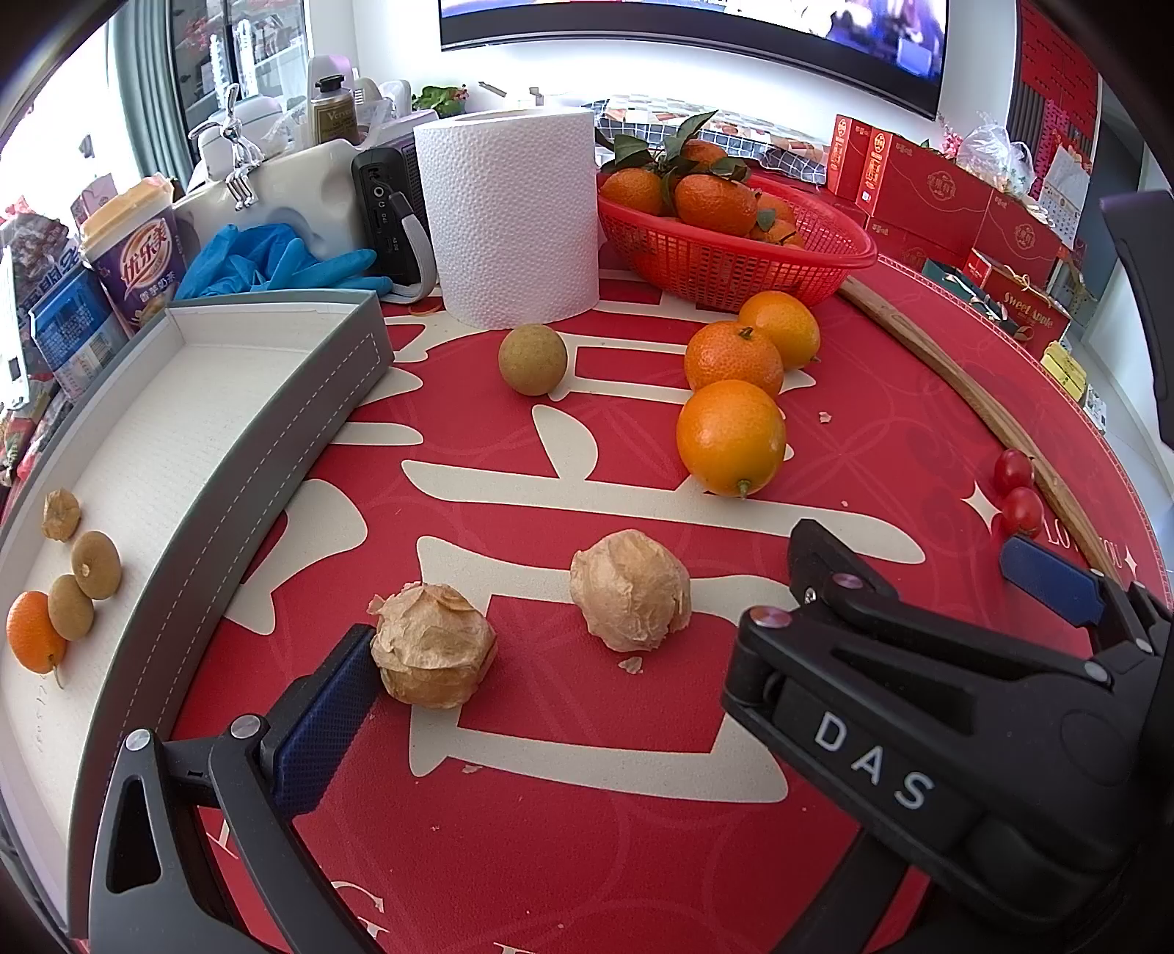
Which way the basket located at [715, 269] moves to reach the round brown-green fruit located at [532, 356], left or right in the image: left.
direction to move the basket located at [715, 269] to reach the paper towel roll, left or right: left
In image terms, the vertical direction the round brown-green fruit located at [532, 356] must move to reach the paper towel roll is up.
